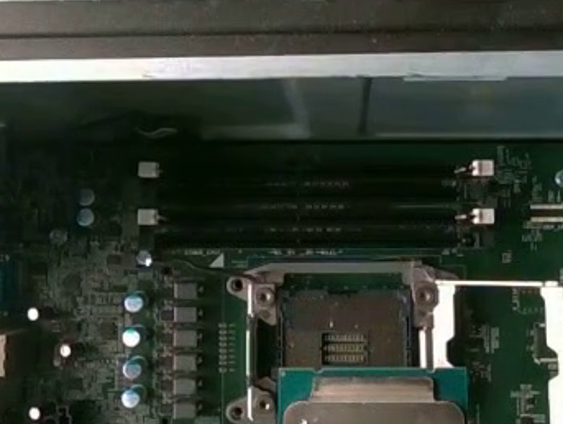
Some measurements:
### From the cpu cover at column 519, row 364, how far is the circuit board at column 58, row 290?
[A] 1061 mm
[B] 207 mm
[C] 616 mm
[D] 357 mm
B

### From the spot at column 368, row 280, how far is the spot at column 261, row 221?
[A] 100 mm
[B] 54 mm
B

### From the spot at column 63, row 383, how far is the spot at column 406, row 27?
[A] 401 mm
[B] 231 mm
B

### From the spot at column 312, row 204, how far is the spot at column 263, row 106?
[A] 61 mm
[B] 240 mm
[C] 30 mm
[D] 120 mm
A

